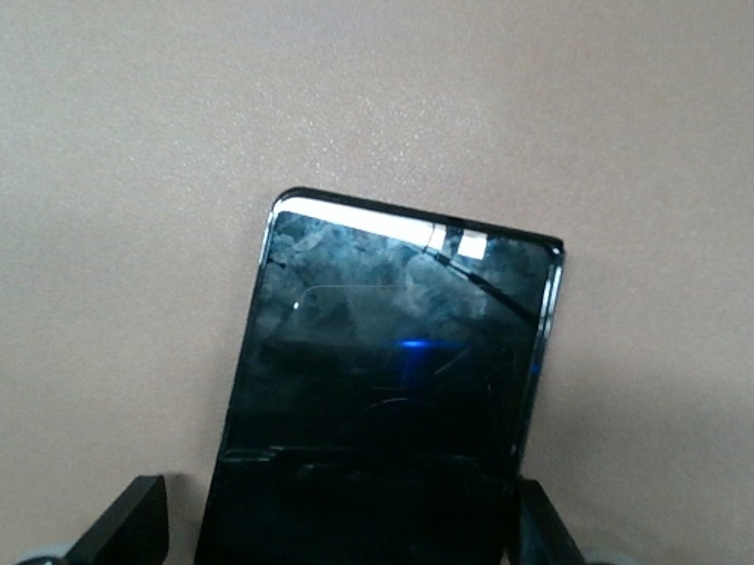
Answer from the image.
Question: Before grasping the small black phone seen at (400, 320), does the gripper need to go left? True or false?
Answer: false

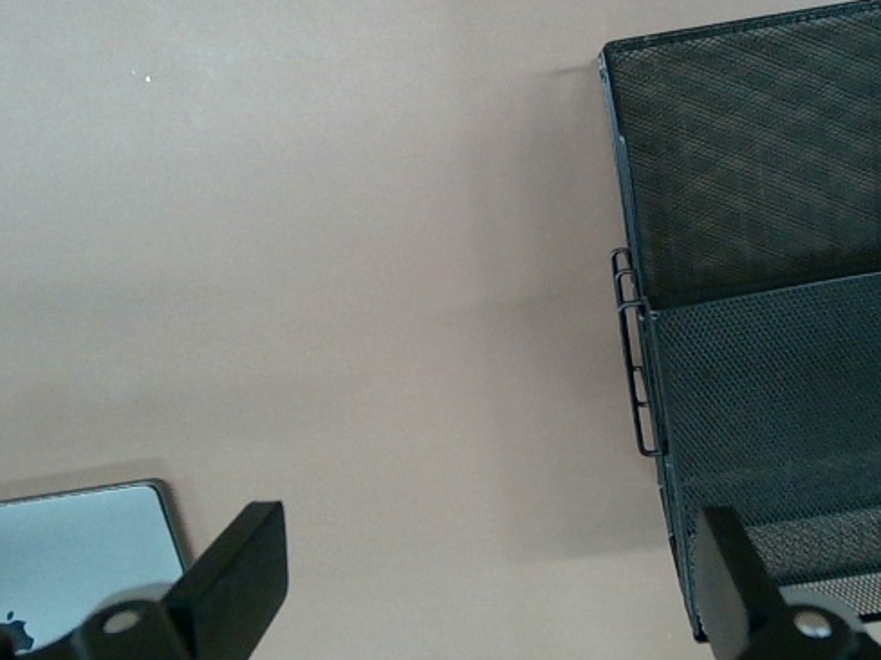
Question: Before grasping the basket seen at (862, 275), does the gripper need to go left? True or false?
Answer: false

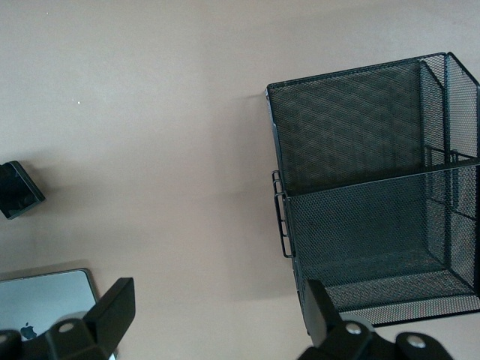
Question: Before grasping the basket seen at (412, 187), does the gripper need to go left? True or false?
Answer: false

